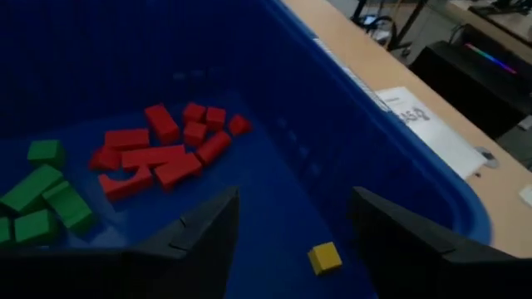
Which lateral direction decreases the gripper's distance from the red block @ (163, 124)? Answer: left
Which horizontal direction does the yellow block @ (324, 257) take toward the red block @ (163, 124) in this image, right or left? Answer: left
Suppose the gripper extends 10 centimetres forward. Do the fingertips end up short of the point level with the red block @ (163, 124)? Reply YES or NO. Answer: YES.
